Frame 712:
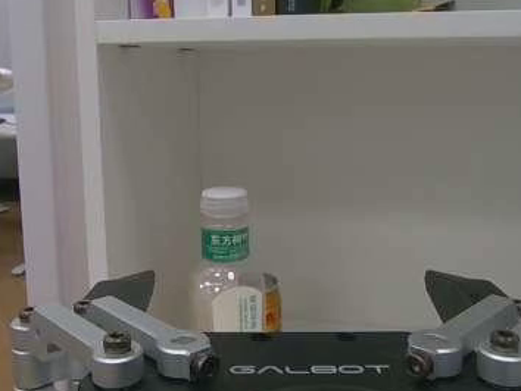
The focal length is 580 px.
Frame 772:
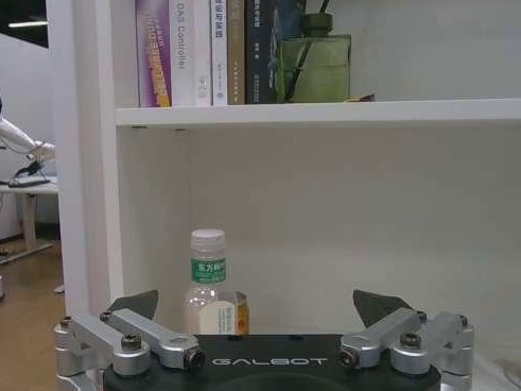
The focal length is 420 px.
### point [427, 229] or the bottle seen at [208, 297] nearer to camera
The bottle seen at [208, 297].

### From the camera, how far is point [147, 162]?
About 53.8 centimeters.

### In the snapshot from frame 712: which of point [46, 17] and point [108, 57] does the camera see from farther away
Point [46, 17].

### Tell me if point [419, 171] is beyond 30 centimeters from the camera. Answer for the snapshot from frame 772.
Yep.

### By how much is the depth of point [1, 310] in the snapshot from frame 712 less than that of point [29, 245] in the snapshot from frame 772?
123.2 centimeters.

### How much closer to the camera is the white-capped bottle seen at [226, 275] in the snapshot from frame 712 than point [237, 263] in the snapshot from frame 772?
21.4 centimeters.

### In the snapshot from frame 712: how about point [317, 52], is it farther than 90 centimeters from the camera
Nope.

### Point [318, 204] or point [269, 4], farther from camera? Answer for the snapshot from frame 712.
Point [318, 204].

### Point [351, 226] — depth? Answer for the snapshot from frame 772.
About 66.4 centimeters.

